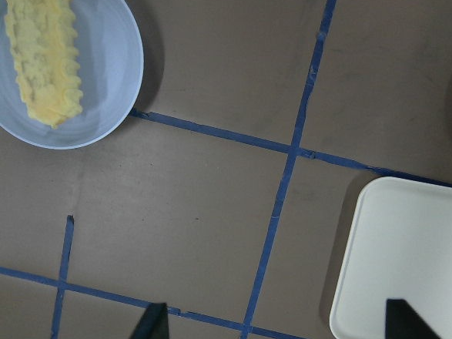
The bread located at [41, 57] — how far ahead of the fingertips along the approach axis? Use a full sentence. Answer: The forward distance from the fingertips along the gripper's pointing direction to the bread located at [41, 57] is 22.1 centimetres.
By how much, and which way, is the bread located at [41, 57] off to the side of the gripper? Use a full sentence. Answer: Lining my fingers up with the bread located at [41, 57] takes a sideways move of 22.2 centimetres to the left.
